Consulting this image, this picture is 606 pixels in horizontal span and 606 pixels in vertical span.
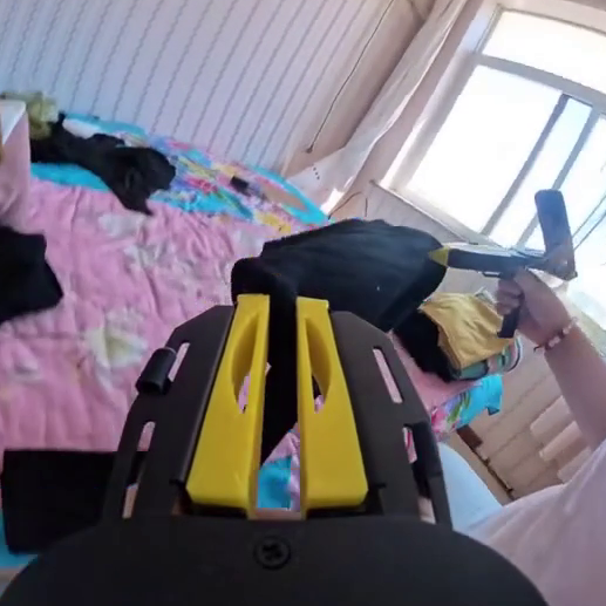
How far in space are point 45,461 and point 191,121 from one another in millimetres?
2227

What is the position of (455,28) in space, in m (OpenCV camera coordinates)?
(1.317, -2.278, 2.035)

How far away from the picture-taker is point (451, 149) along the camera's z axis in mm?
2283

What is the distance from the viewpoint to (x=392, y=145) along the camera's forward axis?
241.5cm

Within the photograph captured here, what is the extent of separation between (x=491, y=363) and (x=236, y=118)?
2163 mm

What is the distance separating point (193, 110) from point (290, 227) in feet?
3.966

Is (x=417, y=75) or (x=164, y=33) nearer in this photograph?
(x=164, y=33)

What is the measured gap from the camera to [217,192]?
141.2cm

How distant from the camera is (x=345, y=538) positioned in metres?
0.050

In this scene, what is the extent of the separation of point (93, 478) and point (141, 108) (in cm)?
216.5

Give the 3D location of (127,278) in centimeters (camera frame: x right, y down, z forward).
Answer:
(-36.7, -5.0, 63.2)

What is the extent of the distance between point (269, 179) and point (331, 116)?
0.846 meters

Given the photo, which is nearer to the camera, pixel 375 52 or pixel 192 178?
pixel 192 178

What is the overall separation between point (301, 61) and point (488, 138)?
1.496 m

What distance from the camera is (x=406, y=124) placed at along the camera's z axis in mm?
2335

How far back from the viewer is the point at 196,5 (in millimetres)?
1463

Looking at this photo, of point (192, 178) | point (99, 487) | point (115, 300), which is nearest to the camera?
point (99, 487)

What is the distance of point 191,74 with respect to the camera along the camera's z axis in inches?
68.85

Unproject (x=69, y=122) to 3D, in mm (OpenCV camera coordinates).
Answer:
(-1091, -849, 1176)

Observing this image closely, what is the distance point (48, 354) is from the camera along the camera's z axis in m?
0.389

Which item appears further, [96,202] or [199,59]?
[199,59]

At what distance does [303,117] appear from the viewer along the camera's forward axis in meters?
2.334

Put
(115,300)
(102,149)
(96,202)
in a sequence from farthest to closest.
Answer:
(102,149) > (96,202) > (115,300)
